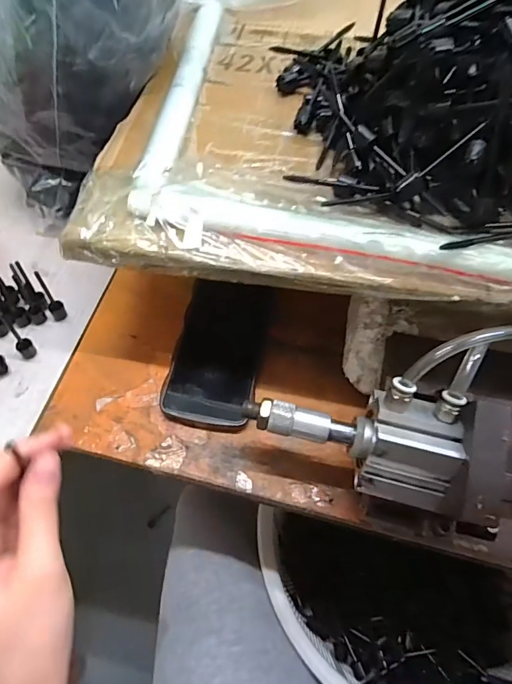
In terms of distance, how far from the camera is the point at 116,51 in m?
0.354

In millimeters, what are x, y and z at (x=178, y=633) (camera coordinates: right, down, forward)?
(-79, 292, 411)

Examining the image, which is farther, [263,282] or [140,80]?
[140,80]

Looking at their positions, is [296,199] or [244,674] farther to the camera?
[244,674]

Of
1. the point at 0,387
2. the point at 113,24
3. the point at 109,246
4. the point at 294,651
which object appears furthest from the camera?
the point at 294,651

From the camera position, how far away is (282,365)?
39.5cm

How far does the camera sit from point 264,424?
0.295 meters

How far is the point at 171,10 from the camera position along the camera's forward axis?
0.381 metres

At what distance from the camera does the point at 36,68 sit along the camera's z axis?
1.120ft

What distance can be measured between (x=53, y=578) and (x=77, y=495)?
835mm

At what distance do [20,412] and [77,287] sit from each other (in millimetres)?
146

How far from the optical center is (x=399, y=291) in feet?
0.936

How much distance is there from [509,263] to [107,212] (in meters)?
0.265

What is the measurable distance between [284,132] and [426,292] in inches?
7.36

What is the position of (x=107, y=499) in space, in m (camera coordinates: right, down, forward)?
(-0.358, 0.378, 0.979)

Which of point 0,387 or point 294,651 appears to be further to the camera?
point 294,651

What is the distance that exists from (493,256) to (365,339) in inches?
4.69

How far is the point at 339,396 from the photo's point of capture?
0.383 m

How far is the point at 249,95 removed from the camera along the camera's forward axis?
0.396 metres

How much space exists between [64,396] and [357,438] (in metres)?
0.256

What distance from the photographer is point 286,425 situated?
29.3cm

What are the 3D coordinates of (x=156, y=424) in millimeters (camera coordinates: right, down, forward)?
(-87, 72, 361)

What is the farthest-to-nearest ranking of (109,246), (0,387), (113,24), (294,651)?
(294,651)
(0,387)
(113,24)
(109,246)
